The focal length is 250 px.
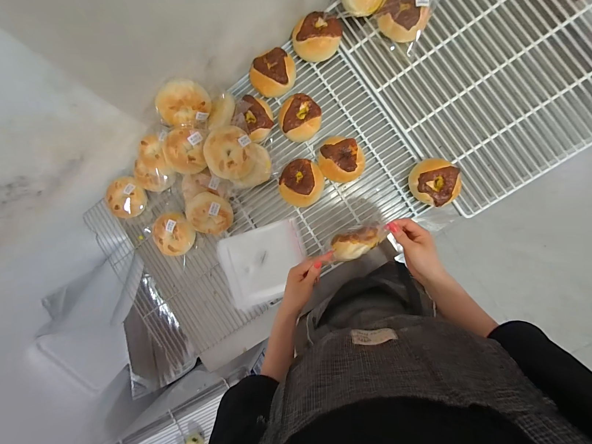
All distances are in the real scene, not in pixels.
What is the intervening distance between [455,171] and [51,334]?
1168 millimetres

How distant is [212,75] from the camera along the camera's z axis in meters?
0.56

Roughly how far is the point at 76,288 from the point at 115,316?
0.713ft

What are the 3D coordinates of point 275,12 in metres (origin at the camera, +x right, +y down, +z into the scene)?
(-0.041, -0.426, 0.518)

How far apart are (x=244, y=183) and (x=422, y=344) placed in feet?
1.49

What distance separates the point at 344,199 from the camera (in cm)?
62.0

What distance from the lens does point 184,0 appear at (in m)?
0.42

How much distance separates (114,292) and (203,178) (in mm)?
635

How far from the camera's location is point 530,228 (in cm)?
118.1

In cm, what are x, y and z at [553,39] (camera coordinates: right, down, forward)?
(54.7, -38.8, 54.1)

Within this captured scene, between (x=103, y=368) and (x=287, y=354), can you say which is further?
(x=103, y=368)

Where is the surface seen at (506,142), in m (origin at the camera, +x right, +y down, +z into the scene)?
(0.468, -0.178, 0.566)

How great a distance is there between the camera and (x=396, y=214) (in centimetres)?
61.2

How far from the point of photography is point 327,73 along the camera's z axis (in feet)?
2.03

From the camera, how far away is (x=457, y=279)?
4.072 ft

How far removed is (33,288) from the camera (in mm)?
789

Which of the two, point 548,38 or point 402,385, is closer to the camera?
point 402,385

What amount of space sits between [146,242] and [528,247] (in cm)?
157.9

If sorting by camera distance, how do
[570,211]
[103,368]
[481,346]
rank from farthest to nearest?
[570,211] > [103,368] > [481,346]

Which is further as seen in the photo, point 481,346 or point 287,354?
point 287,354

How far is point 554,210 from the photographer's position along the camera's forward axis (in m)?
1.16

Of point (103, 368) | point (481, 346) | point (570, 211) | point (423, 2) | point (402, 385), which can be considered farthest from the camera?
point (570, 211)

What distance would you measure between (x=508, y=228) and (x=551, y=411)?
4.054ft
